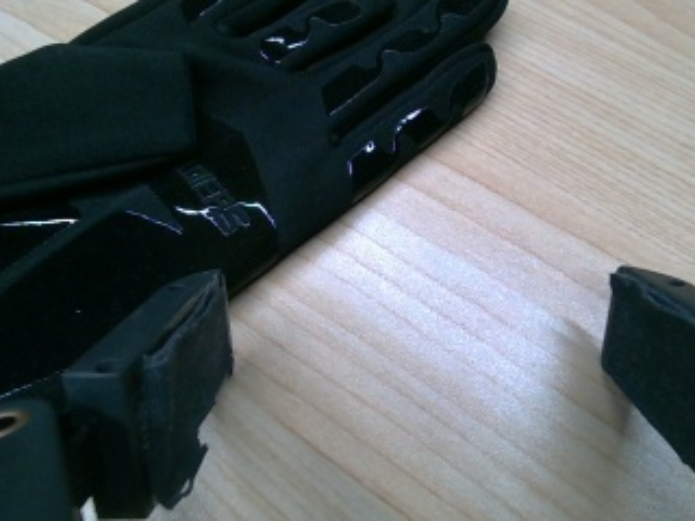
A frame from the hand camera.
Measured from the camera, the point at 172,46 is 5.5 inches away.
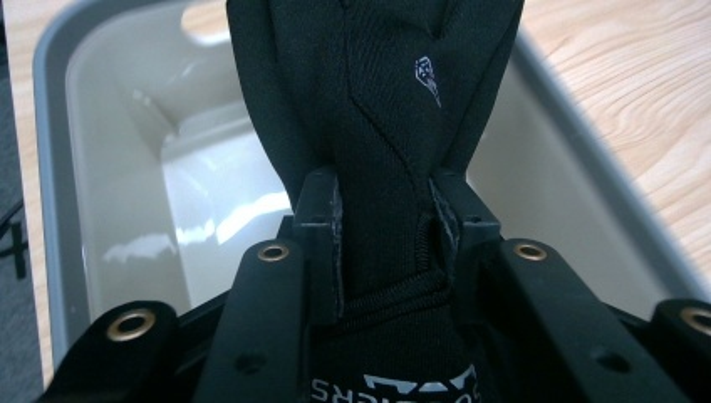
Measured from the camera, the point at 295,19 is 4.4 inches away.
